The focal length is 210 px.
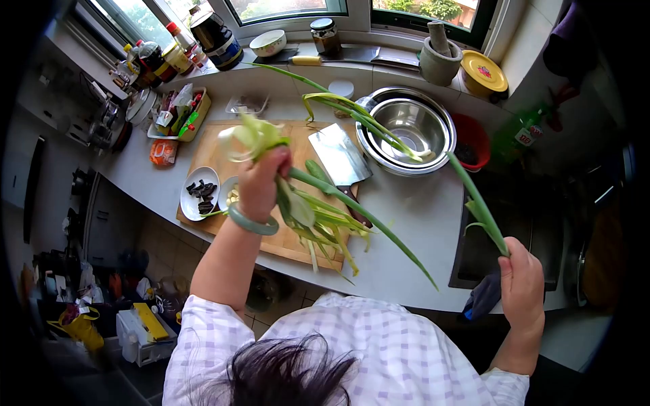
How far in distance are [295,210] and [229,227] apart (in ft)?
0.294

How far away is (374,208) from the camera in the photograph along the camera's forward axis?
0.524 meters

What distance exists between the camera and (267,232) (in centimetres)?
26.9

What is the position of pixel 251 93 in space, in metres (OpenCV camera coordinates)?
(-0.266, -0.400, 0.720)

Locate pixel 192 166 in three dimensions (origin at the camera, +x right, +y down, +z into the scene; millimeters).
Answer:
(-460, -105, 650)

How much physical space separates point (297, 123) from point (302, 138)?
57 mm

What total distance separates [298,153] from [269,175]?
0.375m

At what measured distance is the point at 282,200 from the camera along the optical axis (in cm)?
27.5

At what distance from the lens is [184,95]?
2.046 ft

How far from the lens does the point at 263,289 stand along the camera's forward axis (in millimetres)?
1098

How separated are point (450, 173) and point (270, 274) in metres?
1.067

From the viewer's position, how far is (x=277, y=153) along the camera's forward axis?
223mm

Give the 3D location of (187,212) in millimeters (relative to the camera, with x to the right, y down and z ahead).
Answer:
(-423, 54, 575)

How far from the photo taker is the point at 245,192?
227mm

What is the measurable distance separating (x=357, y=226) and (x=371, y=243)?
0.542ft

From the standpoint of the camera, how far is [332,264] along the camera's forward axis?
48.6cm

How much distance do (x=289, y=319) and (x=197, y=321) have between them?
0.144 m

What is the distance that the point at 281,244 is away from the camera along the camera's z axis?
523mm
